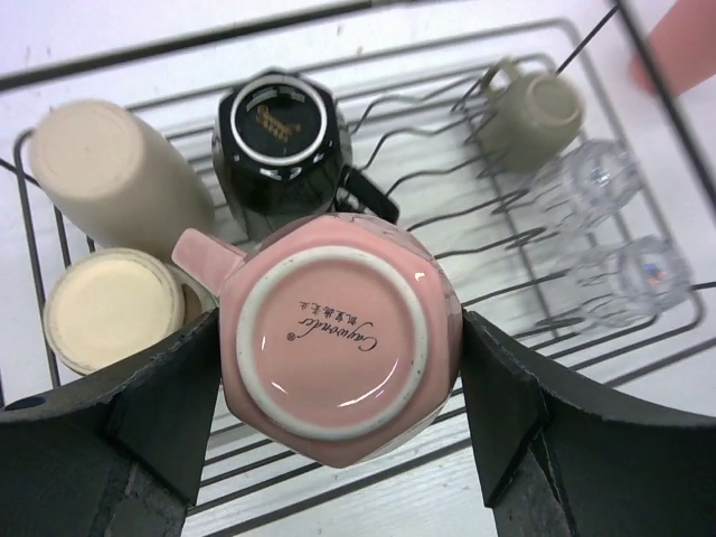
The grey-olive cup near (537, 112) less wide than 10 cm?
Yep
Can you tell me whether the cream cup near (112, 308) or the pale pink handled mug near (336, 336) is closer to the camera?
The pale pink handled mug
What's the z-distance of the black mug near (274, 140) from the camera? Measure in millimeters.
212 mm
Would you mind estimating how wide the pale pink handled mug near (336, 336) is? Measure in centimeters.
6.6 cm
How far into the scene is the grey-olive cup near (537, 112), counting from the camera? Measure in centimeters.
30.2 cm
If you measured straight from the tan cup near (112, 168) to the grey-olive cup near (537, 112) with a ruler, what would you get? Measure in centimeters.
26.7 cm
